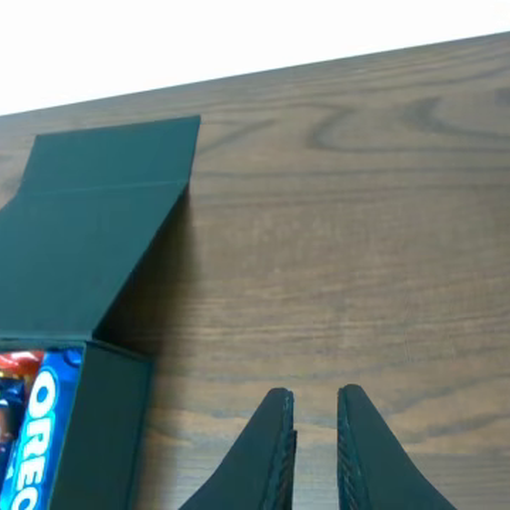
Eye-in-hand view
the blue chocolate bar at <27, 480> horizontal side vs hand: left
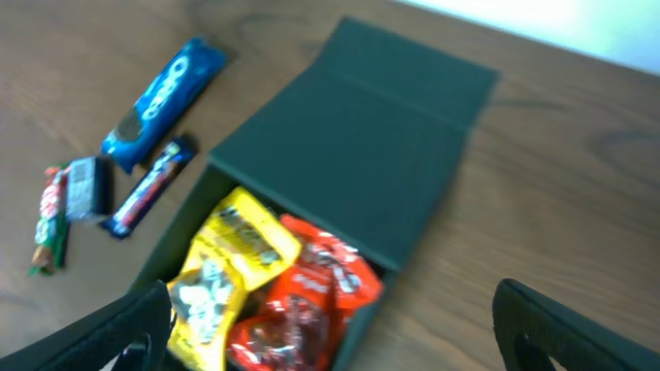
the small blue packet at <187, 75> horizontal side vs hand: left
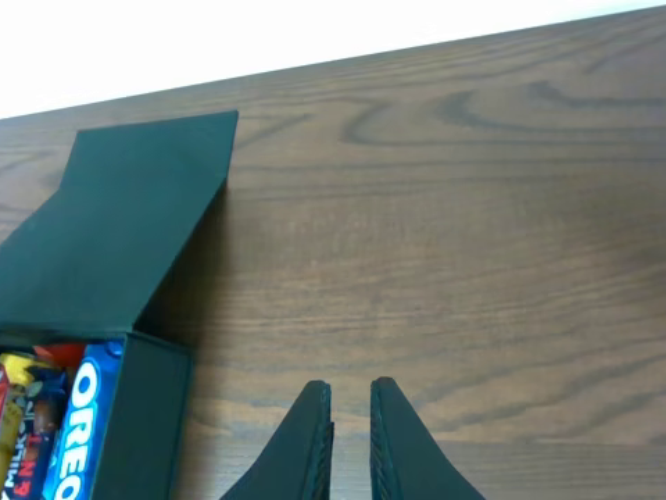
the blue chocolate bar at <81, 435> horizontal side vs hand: left
